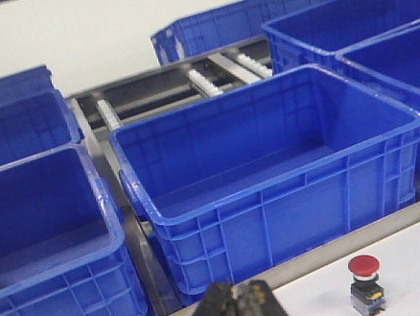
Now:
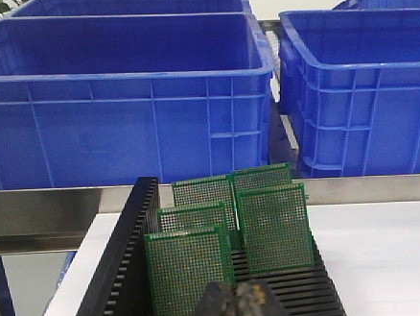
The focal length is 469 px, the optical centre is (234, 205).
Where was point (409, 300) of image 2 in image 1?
out of view
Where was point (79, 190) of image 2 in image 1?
out of view
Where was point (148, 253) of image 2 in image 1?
out of view
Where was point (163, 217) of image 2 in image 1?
out of view
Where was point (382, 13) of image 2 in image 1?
[201, 105]
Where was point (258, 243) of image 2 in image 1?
out of view
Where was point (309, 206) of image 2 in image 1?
out of view
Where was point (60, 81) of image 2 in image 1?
out of view
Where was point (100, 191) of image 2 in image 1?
out of view
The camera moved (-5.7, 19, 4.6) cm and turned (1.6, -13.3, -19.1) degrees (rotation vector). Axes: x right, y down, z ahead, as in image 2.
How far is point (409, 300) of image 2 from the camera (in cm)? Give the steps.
Match in image 1: out of view, so can't triangulate
Estimated depth ≈ 43.2 cm
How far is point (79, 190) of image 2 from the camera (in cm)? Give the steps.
Match in image 1: out of view, so can't triangulate
Estimated depth ≈ 60.0 cm
